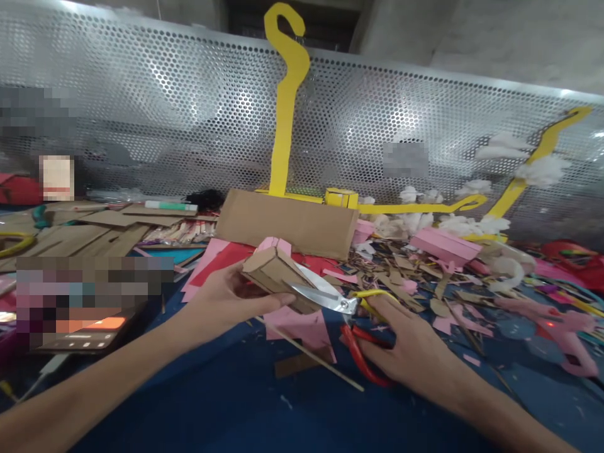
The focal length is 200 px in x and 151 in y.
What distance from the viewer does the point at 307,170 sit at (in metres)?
0.529

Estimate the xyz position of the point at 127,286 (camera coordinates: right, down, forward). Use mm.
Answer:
(-249, 112, 276)

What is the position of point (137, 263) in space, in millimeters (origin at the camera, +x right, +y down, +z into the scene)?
(-244, 73, 288)

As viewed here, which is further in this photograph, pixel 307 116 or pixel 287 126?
pixel 307 116

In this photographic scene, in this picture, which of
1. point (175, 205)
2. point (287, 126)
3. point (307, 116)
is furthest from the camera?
point (175, 205)

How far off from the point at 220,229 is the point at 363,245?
35.6 cm

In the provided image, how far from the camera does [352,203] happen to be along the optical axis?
501 mm

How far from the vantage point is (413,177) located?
0.550m

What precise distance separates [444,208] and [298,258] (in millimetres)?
456

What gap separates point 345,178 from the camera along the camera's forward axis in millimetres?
540

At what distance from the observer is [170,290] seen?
312mm

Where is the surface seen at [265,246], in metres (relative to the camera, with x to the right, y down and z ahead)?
(-0.074, 0.052, 0.396)

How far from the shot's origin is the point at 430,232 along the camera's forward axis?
0.508 metres

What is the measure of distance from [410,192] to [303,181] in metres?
0.281

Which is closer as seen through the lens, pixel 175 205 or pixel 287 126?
pixel 287 126

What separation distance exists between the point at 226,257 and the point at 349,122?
1.592ft

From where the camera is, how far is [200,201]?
0.554 meters

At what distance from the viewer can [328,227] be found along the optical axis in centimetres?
46.3

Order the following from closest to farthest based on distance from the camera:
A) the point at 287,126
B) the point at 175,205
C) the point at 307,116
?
the point at 287,126
the point at 307,116
the point at 175,205

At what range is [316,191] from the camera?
0.558 m

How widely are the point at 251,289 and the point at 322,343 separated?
0.140 meters

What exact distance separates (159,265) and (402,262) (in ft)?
1.574
